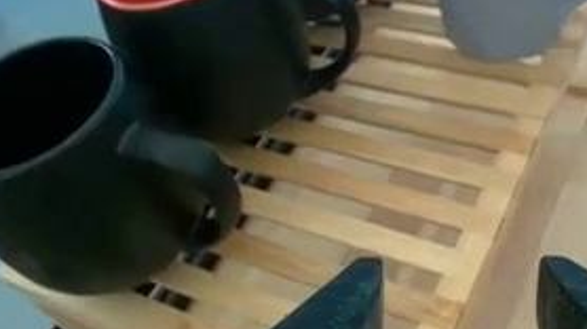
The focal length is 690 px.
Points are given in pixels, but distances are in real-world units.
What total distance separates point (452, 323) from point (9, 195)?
19.6 cm

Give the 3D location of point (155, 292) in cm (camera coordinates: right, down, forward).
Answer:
(-7.2, 6.8, 37.9)

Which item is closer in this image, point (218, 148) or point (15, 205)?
point (15, 205)

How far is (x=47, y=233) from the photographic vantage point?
0.305 metres

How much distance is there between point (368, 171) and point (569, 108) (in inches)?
11.41

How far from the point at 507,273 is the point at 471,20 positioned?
211 millimetres

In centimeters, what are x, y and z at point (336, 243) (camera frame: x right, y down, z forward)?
(2.3, 4.1, 35.5)

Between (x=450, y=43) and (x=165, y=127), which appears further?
(x=450, y=43)

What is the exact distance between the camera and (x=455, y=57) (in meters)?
0.417

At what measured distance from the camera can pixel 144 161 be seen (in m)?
0.298

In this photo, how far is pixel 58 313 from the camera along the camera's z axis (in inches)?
16.00

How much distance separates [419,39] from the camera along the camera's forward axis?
44.0 cm

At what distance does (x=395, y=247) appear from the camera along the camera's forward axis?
0.341m

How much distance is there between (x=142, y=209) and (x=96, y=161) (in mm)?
35

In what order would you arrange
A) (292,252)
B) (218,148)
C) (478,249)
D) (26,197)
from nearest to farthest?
(26,197), (478,249), (292,252), (218,148)

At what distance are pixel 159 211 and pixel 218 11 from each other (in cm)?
9.9

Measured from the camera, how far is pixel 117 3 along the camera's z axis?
0.342 m

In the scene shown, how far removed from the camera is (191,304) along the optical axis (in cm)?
36.7

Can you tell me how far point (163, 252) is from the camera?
0.345 meters

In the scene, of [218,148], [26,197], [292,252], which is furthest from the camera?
[218,148]

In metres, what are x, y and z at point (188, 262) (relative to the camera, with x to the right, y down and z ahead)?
(-0.055, 0.053, 0.383)

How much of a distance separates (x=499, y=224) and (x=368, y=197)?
0.072m

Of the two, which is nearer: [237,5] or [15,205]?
[15,205]
